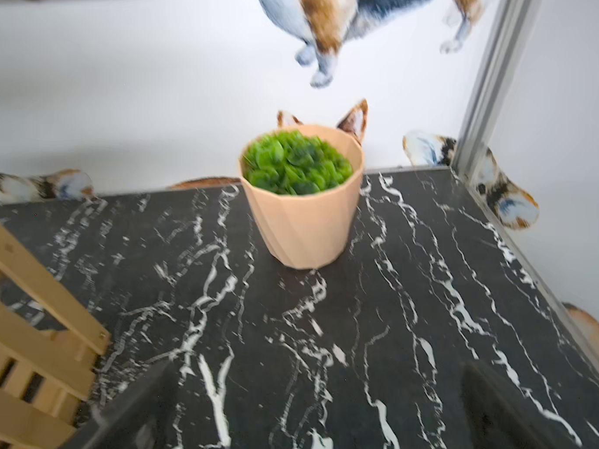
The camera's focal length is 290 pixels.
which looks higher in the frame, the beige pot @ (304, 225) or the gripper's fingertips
The beige pot @ (304, 225).
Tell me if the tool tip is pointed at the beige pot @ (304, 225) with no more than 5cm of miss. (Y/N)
N.
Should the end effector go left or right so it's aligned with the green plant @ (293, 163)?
Left.
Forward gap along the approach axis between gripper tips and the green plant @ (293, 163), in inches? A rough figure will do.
About 9in.
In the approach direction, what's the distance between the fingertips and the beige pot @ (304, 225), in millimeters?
About 194mm.
